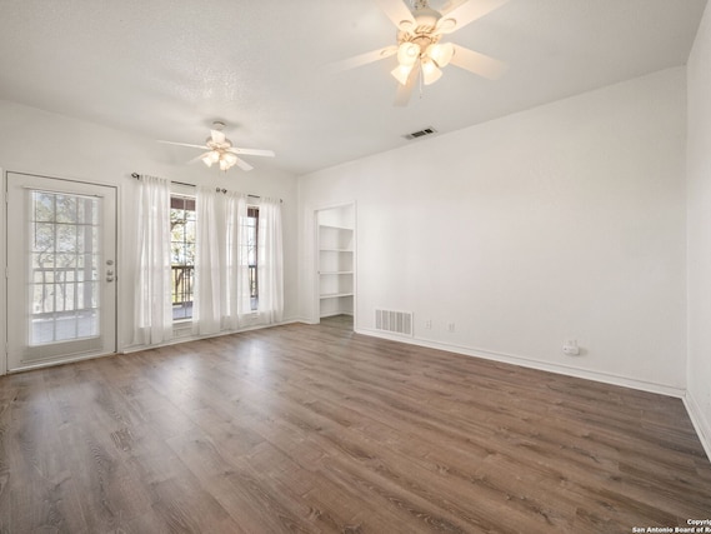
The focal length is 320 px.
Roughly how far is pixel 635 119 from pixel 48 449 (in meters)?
5.53

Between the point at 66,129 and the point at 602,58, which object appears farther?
the point at 66,129

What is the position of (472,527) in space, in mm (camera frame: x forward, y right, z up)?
(1493, 536, -1199)

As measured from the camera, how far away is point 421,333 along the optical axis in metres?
4.72

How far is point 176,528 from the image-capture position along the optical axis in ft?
4.66

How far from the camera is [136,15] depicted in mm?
2206

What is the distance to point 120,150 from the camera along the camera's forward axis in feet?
13.6

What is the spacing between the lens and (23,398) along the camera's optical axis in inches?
107

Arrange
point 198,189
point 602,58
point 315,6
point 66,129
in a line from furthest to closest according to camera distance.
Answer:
point 198,189 → point 66,129 → point 602,58 → point 315,6

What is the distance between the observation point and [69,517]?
146 centimetres

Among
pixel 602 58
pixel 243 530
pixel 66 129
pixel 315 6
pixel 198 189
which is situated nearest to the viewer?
pixel 243 530

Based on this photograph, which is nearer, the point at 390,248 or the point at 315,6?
the point at 315,6

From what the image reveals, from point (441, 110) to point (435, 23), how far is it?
1909mm

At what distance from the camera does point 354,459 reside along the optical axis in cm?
197

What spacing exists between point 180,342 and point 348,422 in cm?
343

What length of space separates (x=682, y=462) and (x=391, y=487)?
1.83 metres

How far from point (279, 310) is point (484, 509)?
4.89 m

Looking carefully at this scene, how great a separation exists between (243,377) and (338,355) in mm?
1268

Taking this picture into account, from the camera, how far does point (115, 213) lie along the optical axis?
411 cm

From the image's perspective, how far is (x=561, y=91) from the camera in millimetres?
3432

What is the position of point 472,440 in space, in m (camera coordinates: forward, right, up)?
(2.23, 0.80, -1.20)

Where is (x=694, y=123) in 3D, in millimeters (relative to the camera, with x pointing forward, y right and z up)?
(2757, 2770, 1179)
